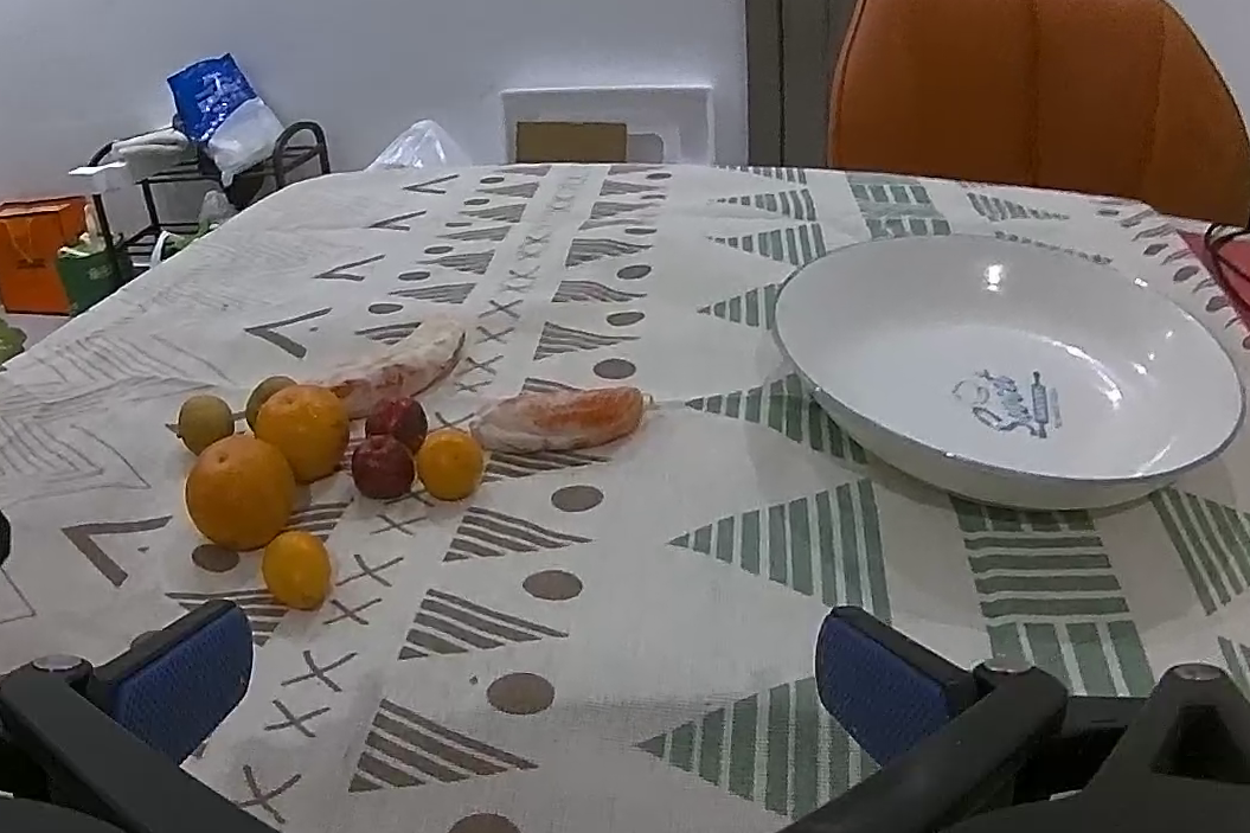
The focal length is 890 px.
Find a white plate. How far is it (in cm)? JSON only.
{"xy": [1007, 372], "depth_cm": 35.4}
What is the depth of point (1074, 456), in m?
0.296
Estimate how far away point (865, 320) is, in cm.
38.1
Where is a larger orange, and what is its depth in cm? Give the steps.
Location: (302, 421)
Edges: (275, 392), (339, 462)
Apparent size = sqrt((339 - 275)^2 + (462 - 392)^2) = 95 px
Real size: about 3.7 cm
Distance from the camera = focal length * real size / apparent size = 890 * 3.7 / 95 = 34.7 cm
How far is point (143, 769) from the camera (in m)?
0.067
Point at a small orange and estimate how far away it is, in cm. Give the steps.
Location: (243, 479)
Edges: (223, 545), (258, 439)
Apparent size = sqrt((258 - 223)^2 + (545 - 439)^2) = 112 px
Real size: about 4.0 cm
Distance from the camera = focal length * real size / apparent size = 890 * 4.0 / 112 = 31.8 cm
